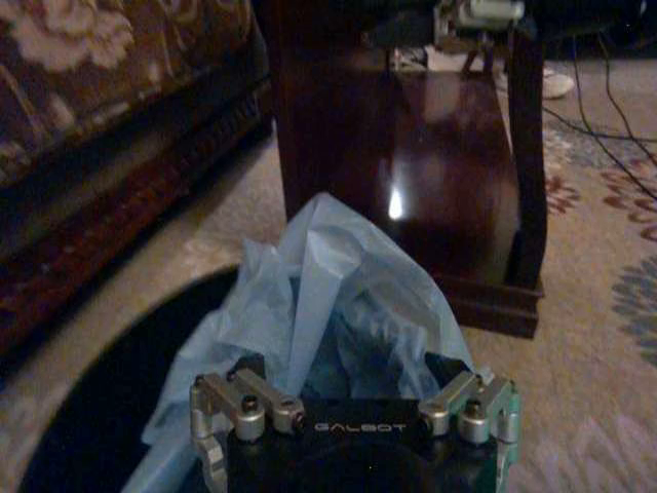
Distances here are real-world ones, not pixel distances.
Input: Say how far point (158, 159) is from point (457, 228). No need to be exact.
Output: ~67 centimetres.
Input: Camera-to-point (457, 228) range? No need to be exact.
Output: ~66 centimetres.
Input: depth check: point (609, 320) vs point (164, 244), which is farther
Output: Point (164, 244).
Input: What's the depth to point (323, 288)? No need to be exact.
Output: ~21 centimetres.
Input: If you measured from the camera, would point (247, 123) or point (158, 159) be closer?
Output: Point (158, 159).
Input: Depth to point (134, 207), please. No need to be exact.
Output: ~70 centimetres.
